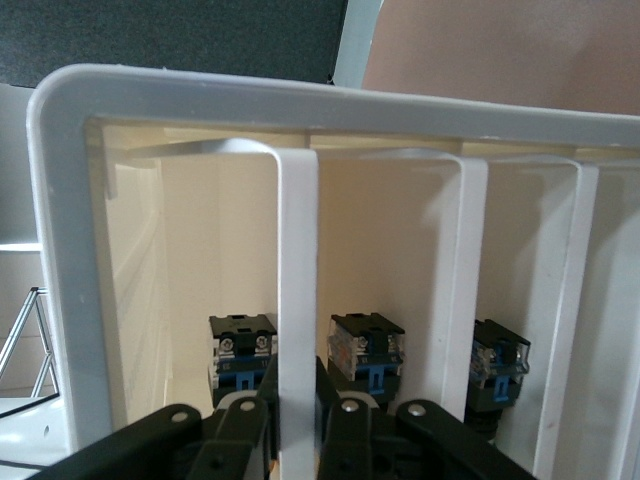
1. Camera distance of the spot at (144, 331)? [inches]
7.6
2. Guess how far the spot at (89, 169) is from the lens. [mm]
105
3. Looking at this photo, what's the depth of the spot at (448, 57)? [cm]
39.9
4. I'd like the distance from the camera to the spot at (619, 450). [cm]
22.3
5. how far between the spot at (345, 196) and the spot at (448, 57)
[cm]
25.1
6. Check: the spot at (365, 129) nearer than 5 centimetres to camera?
no
